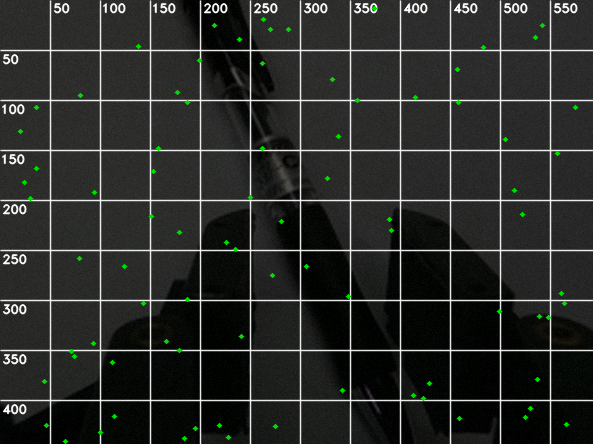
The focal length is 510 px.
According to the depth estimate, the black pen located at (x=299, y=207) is 11.5 cm from the camera.
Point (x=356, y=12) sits 15.1 cm from the camera.
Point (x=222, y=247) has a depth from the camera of 8.2 cm.
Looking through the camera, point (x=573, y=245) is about 12.4 cm away.
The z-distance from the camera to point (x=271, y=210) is 11.9 cm.
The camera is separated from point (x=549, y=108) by 14.0 cm.
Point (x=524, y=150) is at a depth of 13.4 cm.
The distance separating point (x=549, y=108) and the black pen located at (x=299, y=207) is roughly 7.9 cm.
